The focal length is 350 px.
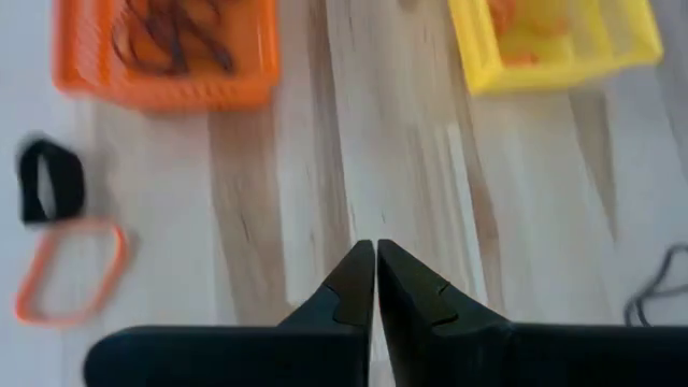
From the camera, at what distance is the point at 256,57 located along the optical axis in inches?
9.50

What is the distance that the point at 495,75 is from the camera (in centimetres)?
21.8

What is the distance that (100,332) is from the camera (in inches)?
8.05

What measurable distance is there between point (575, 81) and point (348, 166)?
6.66 inches

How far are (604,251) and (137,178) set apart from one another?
1.065ft

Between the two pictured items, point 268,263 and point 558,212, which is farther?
point 558,212

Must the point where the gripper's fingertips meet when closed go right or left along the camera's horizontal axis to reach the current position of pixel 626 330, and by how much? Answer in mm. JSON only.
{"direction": "right", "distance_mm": 18}

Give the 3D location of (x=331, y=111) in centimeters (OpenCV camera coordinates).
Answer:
(-1.0, -6.0, 24.4)

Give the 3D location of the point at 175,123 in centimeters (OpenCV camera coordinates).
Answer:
(-11.4, -4.9, 23.1)

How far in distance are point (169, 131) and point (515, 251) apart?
9.77 inches

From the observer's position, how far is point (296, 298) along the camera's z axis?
220 millimetres

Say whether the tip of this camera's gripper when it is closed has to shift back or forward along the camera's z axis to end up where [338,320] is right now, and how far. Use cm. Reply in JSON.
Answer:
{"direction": "back", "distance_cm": 5.1}

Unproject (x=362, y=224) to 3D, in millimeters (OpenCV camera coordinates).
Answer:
(11, 18, 233)

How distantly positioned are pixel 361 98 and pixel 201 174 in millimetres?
121

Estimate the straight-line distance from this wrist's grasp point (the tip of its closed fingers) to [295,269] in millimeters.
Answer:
124

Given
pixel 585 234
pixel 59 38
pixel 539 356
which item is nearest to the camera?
pixel 539 356

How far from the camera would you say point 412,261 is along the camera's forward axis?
3.42 inches

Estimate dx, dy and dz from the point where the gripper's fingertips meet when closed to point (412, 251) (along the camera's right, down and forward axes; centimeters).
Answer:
(3.4, 1.7, 12.3)

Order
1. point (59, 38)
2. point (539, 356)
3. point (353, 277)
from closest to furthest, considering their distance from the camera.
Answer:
point (539, 356)
point (353, 277)
point (59, 38)

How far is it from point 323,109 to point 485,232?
5.57 inches

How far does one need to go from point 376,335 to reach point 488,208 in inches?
4.57

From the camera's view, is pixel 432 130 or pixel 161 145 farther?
pixel 432 130

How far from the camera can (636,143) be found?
26.5 cm

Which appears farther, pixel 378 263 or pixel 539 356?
pixel 378 263

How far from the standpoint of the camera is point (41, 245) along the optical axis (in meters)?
0.21

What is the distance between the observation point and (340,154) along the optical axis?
239 mm

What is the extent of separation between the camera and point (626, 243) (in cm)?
25.0
